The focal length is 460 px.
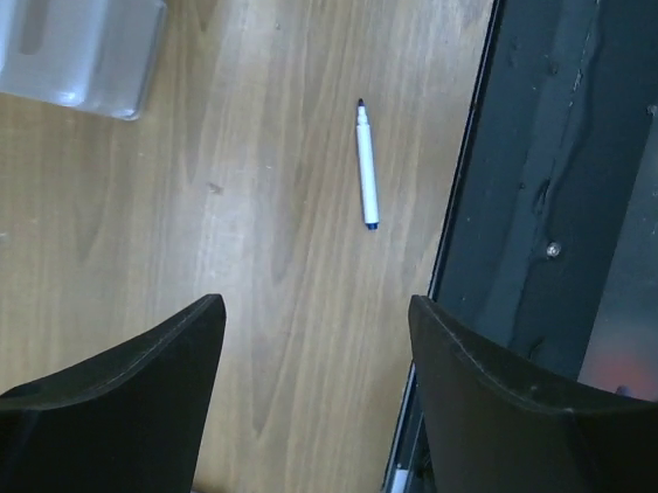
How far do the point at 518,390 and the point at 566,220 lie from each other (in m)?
0.30

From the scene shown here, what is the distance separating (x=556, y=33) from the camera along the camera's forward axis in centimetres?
30.6

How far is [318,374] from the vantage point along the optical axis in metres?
0.35

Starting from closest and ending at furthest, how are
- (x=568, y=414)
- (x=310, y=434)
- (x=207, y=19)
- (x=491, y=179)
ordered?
(x=568, y=414) < (x=207, y=19) < (x=491, y=179) < (x=310, y=434)

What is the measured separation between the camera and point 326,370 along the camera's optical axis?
0.34 meters

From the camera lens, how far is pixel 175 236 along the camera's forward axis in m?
0.32

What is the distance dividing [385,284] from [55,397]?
0.909 feet

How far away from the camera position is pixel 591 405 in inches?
2.43

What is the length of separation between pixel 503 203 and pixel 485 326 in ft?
0.30

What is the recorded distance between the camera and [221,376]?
34.2 centimetres

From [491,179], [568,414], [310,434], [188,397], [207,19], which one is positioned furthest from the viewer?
[310,434]

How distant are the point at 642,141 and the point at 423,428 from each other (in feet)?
0.88

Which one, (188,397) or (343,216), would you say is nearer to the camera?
(188,397)

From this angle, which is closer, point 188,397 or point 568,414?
point 568,414

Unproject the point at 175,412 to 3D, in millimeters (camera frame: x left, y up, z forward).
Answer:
(36, -39, 106)

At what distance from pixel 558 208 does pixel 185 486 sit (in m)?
0.31

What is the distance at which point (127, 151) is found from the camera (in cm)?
30.8

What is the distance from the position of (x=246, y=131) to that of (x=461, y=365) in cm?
25.5

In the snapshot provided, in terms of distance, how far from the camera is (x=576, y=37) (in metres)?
0.31

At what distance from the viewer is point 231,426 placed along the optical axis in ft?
1.15

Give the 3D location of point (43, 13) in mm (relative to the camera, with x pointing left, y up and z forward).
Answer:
(116, 95, 186)

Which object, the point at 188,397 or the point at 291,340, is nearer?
the point at 188,397

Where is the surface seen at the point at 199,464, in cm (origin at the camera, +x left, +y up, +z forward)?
(10.1, -17.0, 35.6)
